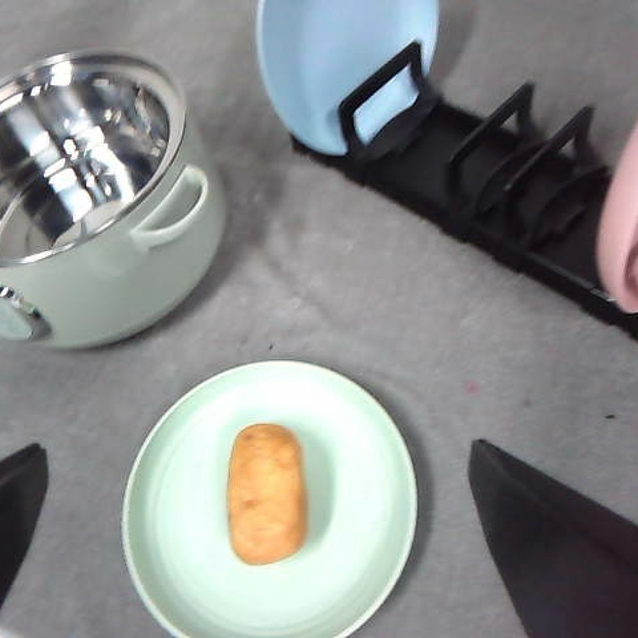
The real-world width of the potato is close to 4.9 centimetres.
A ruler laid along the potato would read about 8.7 centimetres.
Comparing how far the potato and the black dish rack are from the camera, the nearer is the potato.
